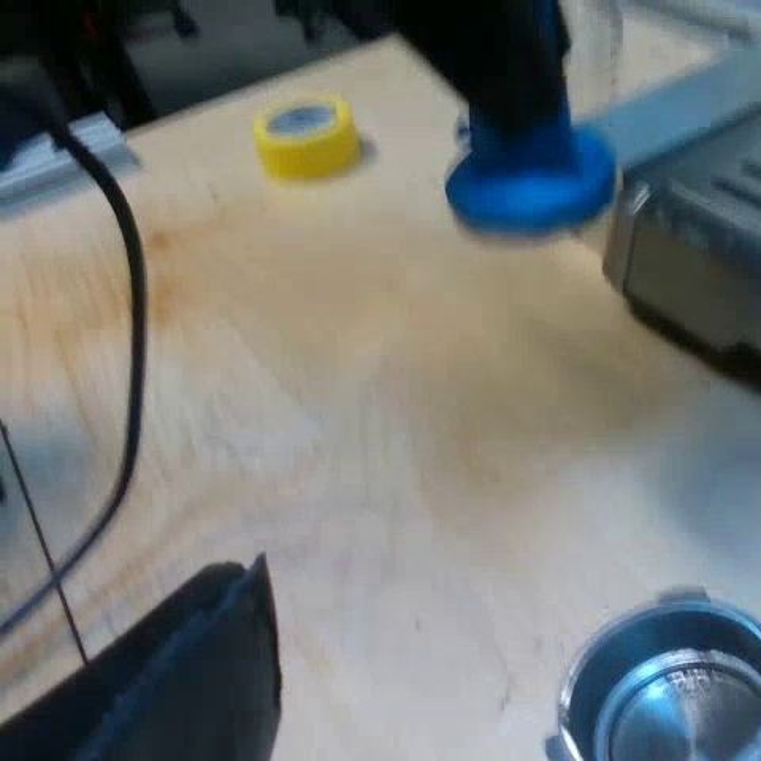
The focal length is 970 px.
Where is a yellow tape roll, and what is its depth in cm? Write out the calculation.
Location: (308, 138)
Opposite edges: (259, 153), (355, 125)
Apparent size = sqrt((355 - 259)^2 + (153 - 125)^2) = 100 px
Real size: about 5.5 cm
Distance = focal length * real size / apparent size = 970 * 5.5 / 100 = 53.4 cm
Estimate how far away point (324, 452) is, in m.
0.379
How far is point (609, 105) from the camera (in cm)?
47.8
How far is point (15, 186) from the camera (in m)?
0.553
